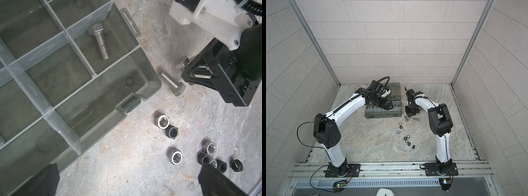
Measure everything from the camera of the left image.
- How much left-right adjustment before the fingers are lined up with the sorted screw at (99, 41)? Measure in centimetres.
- 4.4 centimeters left.
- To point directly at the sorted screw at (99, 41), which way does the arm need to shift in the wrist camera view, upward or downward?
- Up.
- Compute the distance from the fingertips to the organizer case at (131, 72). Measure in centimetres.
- About 18.1 centimeters.
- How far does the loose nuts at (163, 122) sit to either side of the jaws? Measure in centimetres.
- 6.4 centimeters right.
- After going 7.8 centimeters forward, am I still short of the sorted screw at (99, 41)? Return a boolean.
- True
